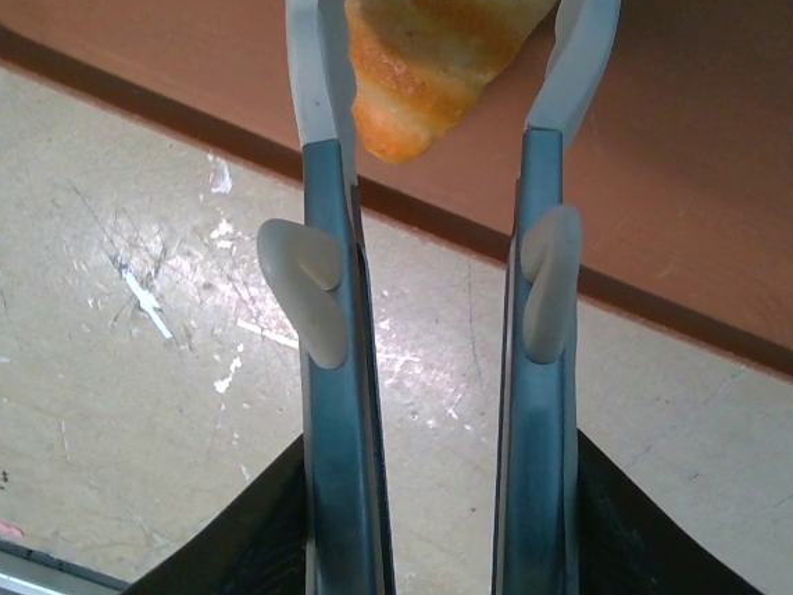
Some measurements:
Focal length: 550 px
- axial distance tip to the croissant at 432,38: 9 cm
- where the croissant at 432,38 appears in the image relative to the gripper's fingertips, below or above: above
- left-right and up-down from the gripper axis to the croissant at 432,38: 0 cm to the left / 6 cm up
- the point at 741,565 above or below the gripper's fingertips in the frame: below
